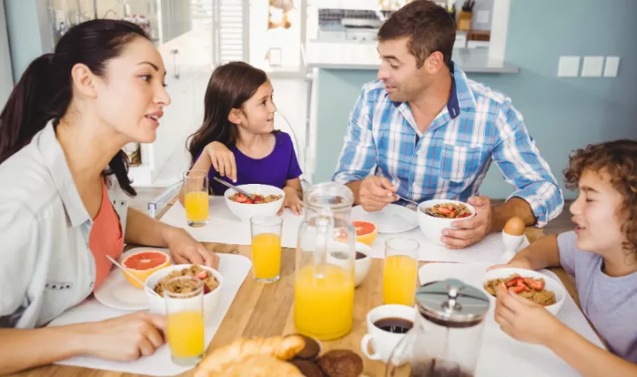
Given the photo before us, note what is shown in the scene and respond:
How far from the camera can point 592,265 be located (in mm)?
1334

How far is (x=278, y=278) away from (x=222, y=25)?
6.12 metres

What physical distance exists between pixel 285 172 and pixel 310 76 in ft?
5.55

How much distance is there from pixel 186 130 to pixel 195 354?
13.3 feet

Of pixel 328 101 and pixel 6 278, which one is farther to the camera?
pixel 328 101

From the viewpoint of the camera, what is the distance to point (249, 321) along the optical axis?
1.15 metres

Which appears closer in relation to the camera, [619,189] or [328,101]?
[619,189]

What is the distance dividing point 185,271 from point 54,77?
1.68ft

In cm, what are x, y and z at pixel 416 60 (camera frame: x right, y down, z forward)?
(34, -45, 200)

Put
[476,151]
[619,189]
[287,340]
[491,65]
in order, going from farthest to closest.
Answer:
[491,65]
[476,151]
[619,189]
[287,340]

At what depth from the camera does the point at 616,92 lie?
3.77 meters

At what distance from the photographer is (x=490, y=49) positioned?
386 centimetres

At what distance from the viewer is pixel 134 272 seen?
1227mm

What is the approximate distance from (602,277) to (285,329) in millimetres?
734

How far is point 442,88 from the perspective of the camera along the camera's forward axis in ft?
6.73

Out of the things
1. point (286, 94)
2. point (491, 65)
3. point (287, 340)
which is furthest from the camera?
point (286, 94)

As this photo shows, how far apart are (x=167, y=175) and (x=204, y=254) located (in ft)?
10.2

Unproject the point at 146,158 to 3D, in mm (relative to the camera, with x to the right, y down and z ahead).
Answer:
(-1242, -218, 4113)

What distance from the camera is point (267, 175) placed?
2.23m

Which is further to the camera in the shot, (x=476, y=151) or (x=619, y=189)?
(x=476, y=151)

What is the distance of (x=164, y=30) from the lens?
14.4 ft

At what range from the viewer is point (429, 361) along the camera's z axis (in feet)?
2.82

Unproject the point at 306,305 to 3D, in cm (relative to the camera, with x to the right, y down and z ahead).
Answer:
(-2, 22, 108)
